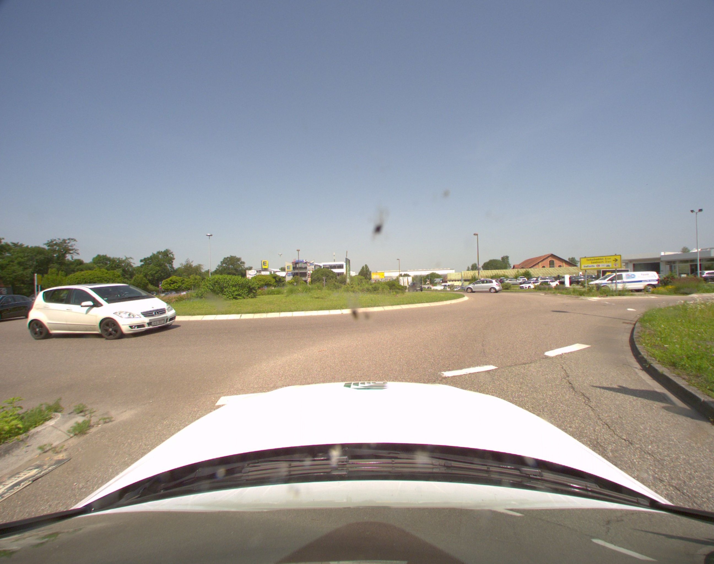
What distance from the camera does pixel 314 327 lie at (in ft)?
27.4

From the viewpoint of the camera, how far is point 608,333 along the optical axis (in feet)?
22.9

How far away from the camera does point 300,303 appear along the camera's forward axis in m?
14.1

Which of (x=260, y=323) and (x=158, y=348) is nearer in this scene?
(x=158, y=348)

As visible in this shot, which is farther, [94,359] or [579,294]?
[579,294]

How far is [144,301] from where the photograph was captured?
343 inches

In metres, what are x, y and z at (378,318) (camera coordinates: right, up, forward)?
(0.61, -1.37, 9.68)

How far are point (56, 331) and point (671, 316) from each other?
18.0 meters

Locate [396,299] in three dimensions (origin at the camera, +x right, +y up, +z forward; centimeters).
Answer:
(200, -109, 1535)

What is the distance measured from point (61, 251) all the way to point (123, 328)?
9017 cm

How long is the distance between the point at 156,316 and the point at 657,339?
13.2 metres

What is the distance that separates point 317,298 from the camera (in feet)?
53.3

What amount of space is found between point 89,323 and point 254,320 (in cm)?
443

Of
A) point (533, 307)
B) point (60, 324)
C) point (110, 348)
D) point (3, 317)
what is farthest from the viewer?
point (3, 317)

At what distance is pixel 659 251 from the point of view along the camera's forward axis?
5337cm

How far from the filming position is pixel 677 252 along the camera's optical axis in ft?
184

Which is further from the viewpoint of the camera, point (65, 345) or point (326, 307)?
point (326, 307)

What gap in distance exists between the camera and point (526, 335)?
270 inches

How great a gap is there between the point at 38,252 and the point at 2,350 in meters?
88.7

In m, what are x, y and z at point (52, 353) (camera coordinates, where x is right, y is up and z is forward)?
(-7.28, -1.69, 6.29)

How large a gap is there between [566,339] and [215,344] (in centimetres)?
851

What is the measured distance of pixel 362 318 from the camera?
9902 mm

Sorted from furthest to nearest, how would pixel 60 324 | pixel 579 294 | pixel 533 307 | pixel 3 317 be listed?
pixel 579 294 → pixel 3 317 → pixel 533 307 → pixel 60 324
